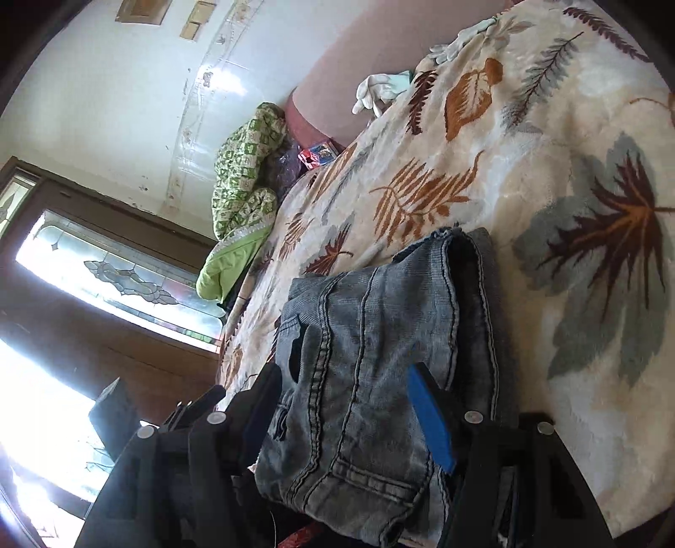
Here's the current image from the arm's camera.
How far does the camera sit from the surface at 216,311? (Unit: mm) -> 1210 mm
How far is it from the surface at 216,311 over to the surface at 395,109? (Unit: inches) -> 46.6 in
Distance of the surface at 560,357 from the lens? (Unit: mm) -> 95 mm
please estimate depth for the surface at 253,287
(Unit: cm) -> 74.6 cm
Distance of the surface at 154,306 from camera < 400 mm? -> no
